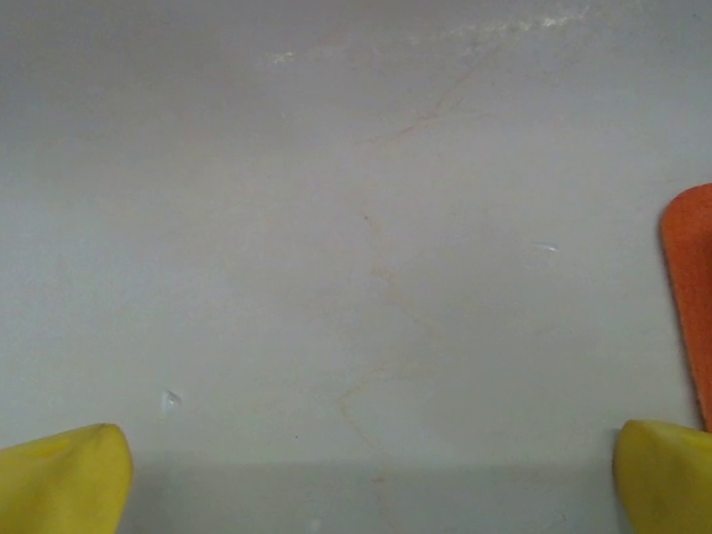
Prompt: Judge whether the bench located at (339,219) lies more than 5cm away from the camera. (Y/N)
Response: Y

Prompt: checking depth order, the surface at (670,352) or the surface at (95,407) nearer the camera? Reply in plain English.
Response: The nearer to the camera, of the surface at (670,352) and the surface at (95,407), is the surface at (670,352).

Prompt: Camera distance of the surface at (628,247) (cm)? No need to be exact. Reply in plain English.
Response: The distance between the lens and the surface at (628,247) is 9cm.

